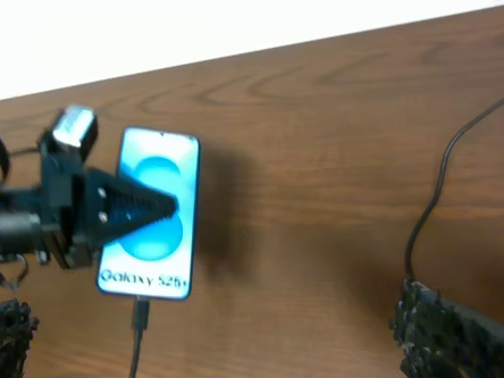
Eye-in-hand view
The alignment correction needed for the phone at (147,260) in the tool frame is 44 mm to the left and 106 mm down.
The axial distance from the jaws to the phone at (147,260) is 178 mm.
